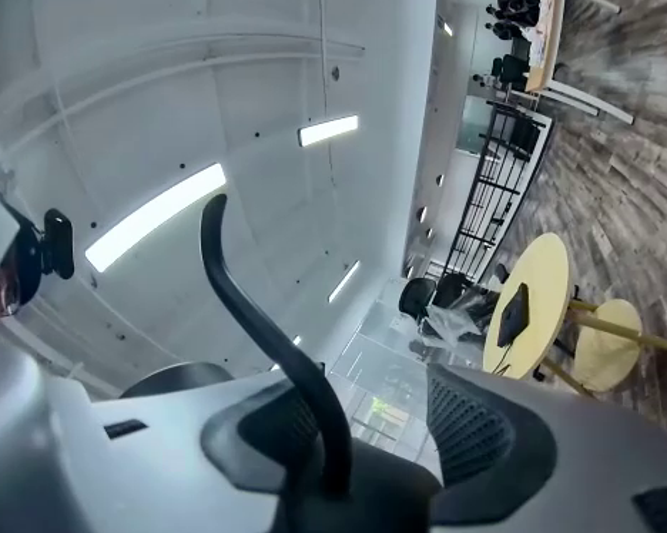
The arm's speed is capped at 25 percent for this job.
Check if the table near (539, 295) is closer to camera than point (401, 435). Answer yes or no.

Yes

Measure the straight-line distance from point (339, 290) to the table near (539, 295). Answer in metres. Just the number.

4.49

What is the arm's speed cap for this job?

The arm's speed is capped at 25 percent.

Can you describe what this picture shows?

It is a sideways, wide-angle view of a bright indoor room with a white ceiling, wood-look flooring and a round table, with grey and black equipment close to the camera.

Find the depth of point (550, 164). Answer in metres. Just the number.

2.05

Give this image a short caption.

Tilted robot camera view of an office

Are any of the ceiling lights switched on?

Yes, several of the ceiling lights are glowing.

